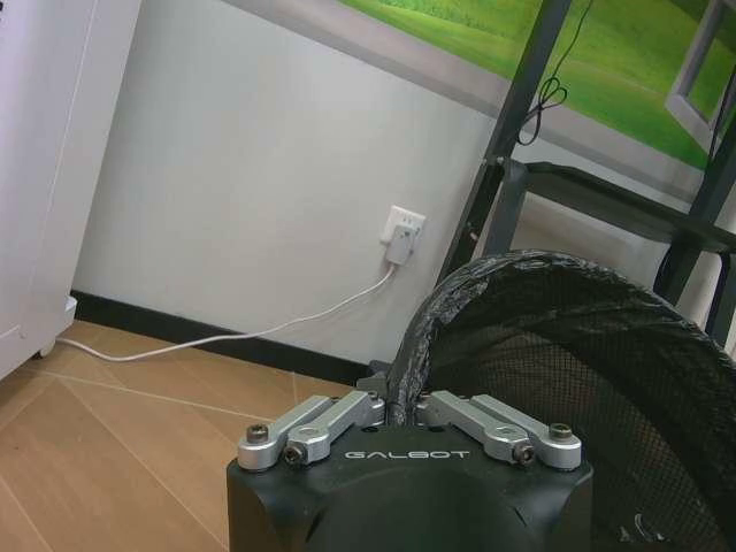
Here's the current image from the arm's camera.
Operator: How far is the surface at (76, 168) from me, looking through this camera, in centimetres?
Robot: 60.8 cm
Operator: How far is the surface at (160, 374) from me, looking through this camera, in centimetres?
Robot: 83.6 cm
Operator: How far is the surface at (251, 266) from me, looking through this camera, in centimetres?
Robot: 97.6 cm
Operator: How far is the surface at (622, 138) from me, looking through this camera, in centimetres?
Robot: 107.5 cm
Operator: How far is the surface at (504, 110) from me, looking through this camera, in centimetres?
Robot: 89.4 cm
